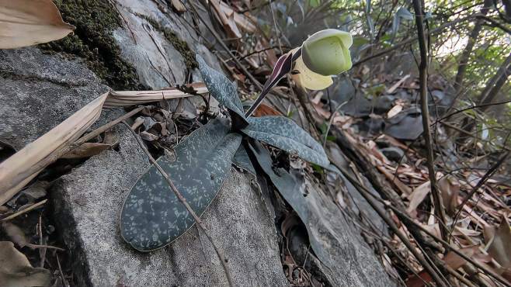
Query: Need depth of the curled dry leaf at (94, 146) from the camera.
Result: 246 millimeters.
